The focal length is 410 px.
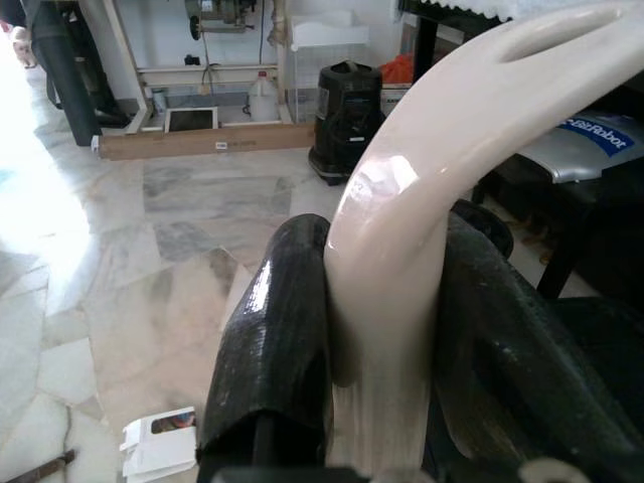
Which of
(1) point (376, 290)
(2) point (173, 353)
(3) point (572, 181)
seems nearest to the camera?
(1) point (376, 290)

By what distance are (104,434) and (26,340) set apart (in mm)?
365

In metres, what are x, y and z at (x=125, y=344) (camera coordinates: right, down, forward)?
(-0.479, 0.267, 0.981)

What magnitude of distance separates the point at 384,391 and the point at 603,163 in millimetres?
842

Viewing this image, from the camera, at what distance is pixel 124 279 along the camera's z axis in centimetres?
116.3

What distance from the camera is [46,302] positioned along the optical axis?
109.1 cm

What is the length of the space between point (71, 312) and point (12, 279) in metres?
0.263

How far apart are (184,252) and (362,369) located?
1.267 metres

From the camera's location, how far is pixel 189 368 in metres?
0.928

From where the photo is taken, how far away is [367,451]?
0.084 meters

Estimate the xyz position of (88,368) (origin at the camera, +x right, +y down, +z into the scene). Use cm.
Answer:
(-53.9, 30.9, 92.8)

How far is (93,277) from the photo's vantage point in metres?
1.171

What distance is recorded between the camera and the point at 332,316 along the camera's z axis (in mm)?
71

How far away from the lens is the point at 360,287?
0.208 ft

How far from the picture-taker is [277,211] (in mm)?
1441

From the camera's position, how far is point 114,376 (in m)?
0.912

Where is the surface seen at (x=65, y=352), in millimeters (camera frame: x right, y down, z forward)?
(-612, 282, 963)

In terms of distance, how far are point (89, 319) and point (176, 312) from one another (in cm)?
22.1

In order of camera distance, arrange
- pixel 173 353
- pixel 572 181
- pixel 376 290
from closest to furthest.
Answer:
1. pixel 376 290
2. pixel 572 181
3. pixel 173 353

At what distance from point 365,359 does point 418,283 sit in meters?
0.018

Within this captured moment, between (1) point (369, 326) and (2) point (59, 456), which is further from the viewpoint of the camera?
(2) point (59, 456)

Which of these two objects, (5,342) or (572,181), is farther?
(5,342)

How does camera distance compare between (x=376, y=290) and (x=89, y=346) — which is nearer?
(x=376, y=290)
